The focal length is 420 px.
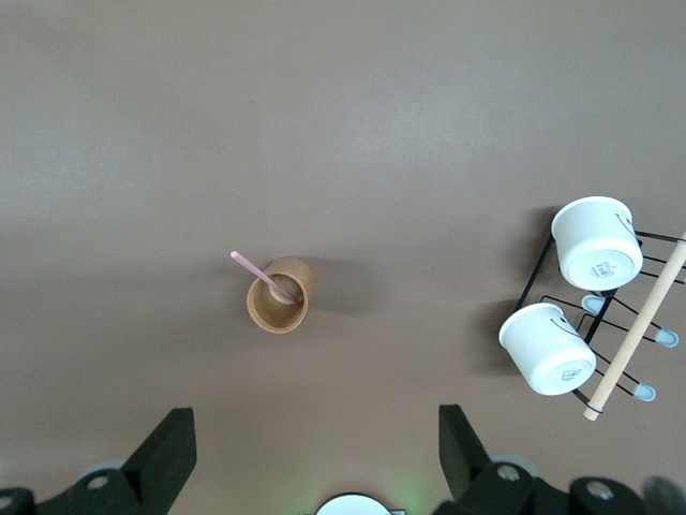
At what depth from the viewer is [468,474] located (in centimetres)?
11.3

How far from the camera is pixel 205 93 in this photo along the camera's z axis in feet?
1.97

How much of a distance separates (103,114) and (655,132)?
811 mm

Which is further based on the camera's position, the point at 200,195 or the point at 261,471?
the point at 261,471

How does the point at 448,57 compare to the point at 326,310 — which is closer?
the point at 448,57

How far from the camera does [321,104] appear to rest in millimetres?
601

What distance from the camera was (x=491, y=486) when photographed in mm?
98

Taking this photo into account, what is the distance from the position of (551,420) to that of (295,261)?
0.50m

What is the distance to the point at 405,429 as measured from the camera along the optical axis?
2.300 ft

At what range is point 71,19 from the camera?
0.58 m

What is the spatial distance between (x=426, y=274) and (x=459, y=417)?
52.3 cm

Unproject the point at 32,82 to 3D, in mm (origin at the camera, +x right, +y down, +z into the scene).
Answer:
(-458, -259, 602)

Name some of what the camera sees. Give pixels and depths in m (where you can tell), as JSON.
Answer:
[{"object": "brown cup", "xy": [280, 295]}, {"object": "chopstick", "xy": [253, 269], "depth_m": 0.486}]

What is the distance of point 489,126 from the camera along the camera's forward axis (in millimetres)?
603

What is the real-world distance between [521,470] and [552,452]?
28.72 inches

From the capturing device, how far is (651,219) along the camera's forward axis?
62.2 cm

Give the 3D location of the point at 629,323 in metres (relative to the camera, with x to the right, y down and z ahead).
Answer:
(0.447, 0.101, 0.647)
